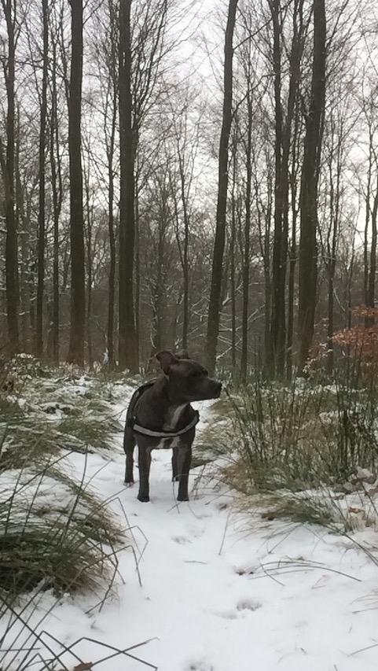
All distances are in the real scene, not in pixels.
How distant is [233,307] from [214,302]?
12314mm

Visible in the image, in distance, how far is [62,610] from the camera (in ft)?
6.67

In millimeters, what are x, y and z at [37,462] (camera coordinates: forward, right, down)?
(3266, -991, 826)

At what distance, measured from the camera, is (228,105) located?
13.0 meters

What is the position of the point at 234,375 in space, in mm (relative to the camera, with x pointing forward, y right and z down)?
(7676, 700, 615)

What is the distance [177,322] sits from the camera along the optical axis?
36688 mm

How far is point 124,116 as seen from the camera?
13.2 m

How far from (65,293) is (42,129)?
563 inches

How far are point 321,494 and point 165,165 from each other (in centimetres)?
2258

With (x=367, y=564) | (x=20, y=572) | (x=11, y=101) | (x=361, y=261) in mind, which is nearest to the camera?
(x=20, y=572)

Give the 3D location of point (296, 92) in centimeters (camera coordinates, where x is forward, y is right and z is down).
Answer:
(1430, 308, -695)

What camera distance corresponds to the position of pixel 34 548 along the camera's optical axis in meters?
2.17

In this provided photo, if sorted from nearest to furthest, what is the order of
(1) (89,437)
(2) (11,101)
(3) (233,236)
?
(1) (89,437)
(2) (11,101)
(3) (233,236)

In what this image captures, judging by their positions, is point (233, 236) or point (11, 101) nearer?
point (11, 101)

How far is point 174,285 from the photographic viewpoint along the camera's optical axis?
34.0 metres

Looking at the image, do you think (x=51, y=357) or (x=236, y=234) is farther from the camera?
(x=236, y=234)

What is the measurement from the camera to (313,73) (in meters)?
10.8

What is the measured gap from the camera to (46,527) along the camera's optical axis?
90.7 inches

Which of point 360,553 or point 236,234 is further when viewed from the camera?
point 236,234

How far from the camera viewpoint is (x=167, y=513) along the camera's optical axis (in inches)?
137

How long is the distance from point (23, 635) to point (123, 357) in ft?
37.5

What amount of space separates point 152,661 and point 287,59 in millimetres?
15433

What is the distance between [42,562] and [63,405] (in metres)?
3.94
